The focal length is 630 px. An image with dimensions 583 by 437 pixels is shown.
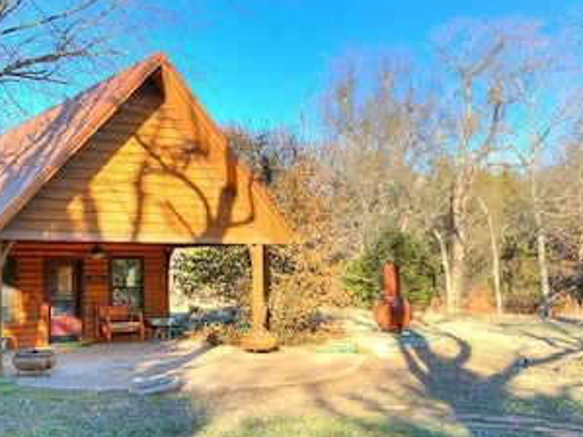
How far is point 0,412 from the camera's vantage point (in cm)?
696

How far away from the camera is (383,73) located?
30182 millimetres

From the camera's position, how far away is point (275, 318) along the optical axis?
14.6 meters

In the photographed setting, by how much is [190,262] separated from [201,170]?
15.0 ft

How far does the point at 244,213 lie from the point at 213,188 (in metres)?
0.83

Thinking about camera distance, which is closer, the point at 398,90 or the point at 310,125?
the point at 310,125

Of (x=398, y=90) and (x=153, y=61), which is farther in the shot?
(x=398, y=90)

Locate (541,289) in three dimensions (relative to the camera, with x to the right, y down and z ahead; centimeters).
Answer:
(909, 277, 2617)

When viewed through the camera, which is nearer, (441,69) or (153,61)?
(153,61)

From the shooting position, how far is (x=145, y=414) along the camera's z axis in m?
7.40

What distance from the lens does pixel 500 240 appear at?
2762 cm

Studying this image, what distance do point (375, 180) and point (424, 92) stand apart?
168 inches

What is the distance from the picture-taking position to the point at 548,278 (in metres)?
26.7

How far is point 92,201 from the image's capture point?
11.0m

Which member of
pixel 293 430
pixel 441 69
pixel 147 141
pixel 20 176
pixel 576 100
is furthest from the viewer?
pixel 441 69

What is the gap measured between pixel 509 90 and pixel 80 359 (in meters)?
21.0

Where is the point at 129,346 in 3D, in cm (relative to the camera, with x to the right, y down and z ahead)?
(-361, 286, 1360)

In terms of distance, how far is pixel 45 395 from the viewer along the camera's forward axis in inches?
324

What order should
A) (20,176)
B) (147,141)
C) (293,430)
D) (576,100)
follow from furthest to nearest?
1. (576,100)
2. (147,141)
3. (20,176)
4. (293,430)

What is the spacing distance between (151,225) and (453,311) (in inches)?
672

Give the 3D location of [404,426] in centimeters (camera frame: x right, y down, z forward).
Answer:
(120, 230, 725)

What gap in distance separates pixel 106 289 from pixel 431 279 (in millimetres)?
13562

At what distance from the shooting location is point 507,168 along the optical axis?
2770cm
